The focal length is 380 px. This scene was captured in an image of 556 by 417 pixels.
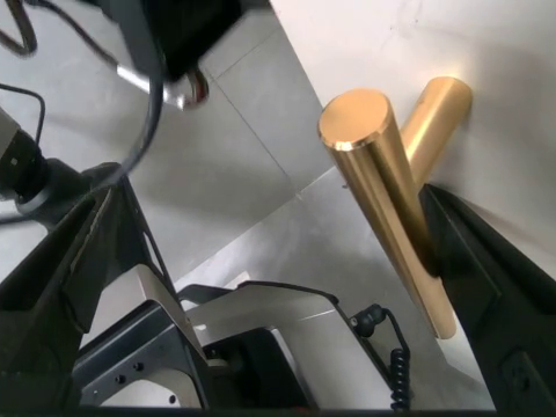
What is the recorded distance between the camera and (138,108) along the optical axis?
2.069 ft

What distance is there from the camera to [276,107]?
754 millimetres

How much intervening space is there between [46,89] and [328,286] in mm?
665

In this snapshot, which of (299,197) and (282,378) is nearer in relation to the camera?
(282,378)

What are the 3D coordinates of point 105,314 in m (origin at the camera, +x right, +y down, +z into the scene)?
(-0.179, 0.110, 0.377)

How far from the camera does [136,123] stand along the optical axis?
645mm

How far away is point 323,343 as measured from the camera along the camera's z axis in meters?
0.514

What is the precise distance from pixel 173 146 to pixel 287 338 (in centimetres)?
42.0

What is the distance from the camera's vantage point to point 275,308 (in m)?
0.560

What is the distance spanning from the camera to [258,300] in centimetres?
57.6

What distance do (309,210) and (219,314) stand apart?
433 millimetres

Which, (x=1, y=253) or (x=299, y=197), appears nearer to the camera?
(x=1, y=253)

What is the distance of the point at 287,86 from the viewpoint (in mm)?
731

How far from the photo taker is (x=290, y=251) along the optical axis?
94.1cm

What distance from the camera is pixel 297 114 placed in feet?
2.587

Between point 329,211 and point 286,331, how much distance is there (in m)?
0.427

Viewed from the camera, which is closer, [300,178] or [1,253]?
[1,253]

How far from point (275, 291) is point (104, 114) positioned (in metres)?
0.404

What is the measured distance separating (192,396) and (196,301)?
28.8 centimetres

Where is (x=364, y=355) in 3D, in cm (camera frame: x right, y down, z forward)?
(10.7, 18.5, 49.0)

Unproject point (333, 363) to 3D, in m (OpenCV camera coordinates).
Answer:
(0.070, 0.201, 0.500)
